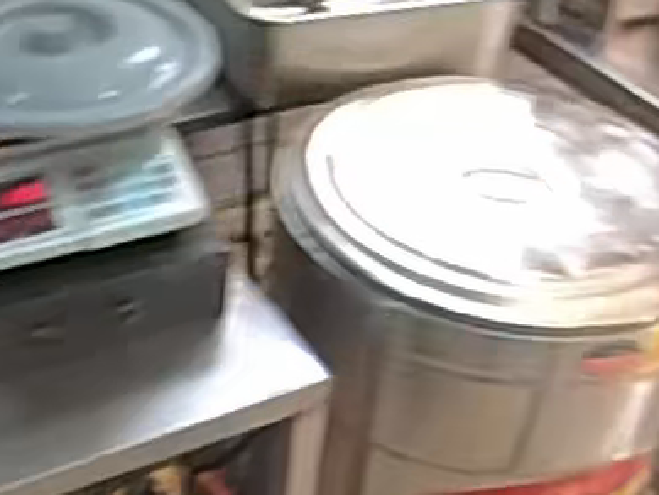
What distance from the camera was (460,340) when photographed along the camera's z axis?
138.9 cm

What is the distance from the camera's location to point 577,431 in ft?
4.917

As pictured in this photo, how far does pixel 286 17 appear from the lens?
1630mm

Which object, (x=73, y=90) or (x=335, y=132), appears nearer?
(x=73, y=90)

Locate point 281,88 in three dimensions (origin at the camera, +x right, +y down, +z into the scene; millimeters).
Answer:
(-65, -211, 1640)

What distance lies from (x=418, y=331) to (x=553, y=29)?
0.613 meters

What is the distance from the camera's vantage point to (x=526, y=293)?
137.1 centimetres

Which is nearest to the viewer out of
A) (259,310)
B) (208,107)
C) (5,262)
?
(5,262)

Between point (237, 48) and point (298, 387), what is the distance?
0.563 metres

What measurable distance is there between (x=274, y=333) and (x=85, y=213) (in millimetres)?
249

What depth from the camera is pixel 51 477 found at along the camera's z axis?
114.7 cm

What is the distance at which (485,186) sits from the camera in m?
1.447

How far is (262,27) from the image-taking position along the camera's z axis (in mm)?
1615

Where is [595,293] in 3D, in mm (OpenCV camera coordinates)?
(294, 51, 1381)

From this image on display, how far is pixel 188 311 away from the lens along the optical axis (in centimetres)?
127.9

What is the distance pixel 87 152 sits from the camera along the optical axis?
1.281 m

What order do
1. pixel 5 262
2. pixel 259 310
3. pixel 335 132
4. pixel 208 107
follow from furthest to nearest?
1. pixel 208 107
2. pixel 335 132
3. pixel 259 310
4. pixel 5 262

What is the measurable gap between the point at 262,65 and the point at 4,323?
1.968 feet

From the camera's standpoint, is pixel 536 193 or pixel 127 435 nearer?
pixel 127 435

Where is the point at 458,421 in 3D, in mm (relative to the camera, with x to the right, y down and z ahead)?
(156, 211, 1485)

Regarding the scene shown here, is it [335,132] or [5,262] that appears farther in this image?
[335,132]

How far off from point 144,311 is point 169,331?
0.037 meters

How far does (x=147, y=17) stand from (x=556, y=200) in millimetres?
509
